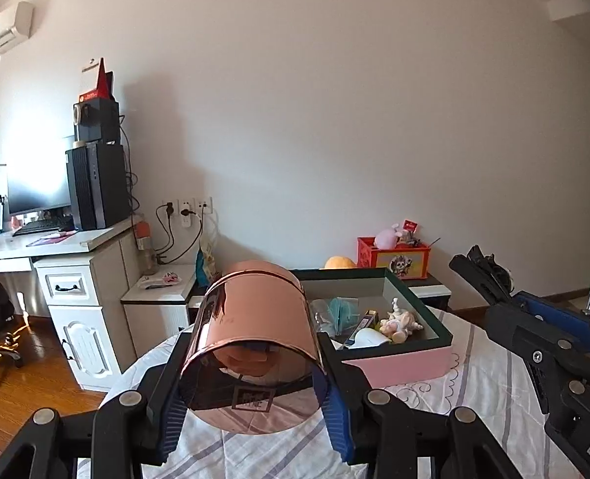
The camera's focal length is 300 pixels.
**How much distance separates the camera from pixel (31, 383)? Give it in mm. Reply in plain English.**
Seen from the camera, pixel (31, 383) lies at a depth of 978 millimetres.

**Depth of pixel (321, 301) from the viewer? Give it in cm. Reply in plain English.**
Measured from the camera, pixel (321, 301) is 51.6 centimetres away.

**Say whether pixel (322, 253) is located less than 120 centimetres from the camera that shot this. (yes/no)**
no

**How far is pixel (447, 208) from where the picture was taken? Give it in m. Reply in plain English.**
The distance between the lens and pixel (447, 208) is 1.581 metres.

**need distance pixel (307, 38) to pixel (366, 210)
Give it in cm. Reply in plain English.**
Taking depth into account, pixel (307, 38) and pixel (366, 210) are 94.4 centimetres apart.

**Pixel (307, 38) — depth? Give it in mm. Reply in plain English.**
From where the picture was taken, pixel (307, 38) is about 1302 millimetres away.

